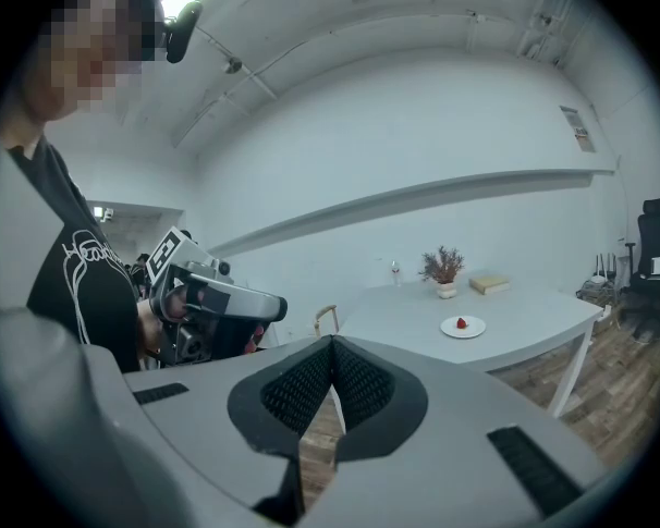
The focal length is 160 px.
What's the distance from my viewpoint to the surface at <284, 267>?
1692 millimetres

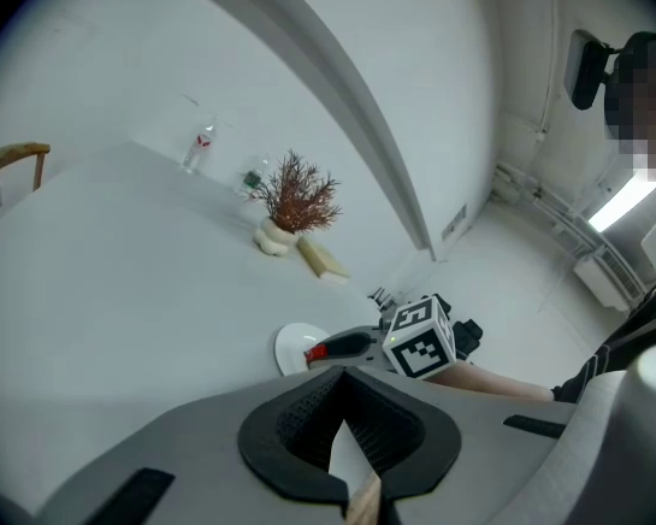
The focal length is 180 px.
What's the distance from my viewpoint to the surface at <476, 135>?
1204 millimetres

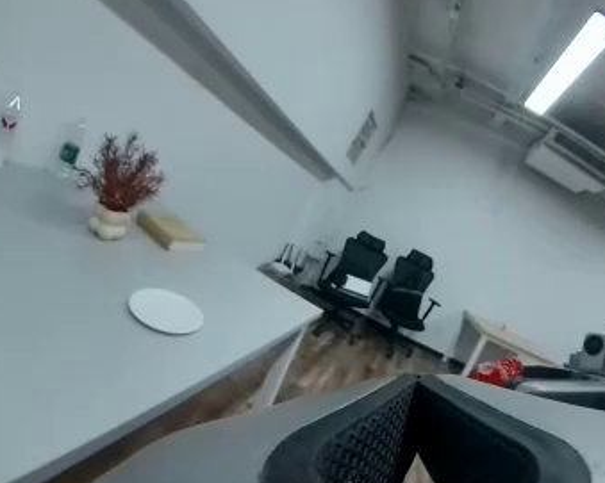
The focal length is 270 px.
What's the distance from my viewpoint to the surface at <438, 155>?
3068 millimetres

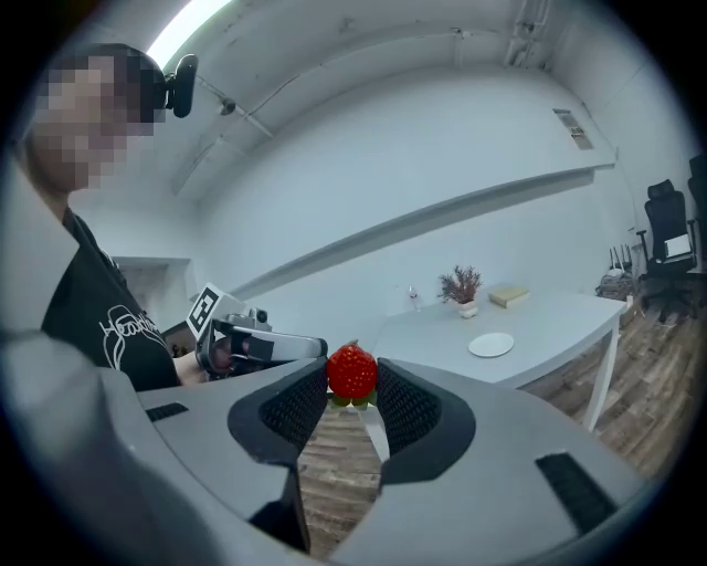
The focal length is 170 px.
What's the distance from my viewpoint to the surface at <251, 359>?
152 millimetres

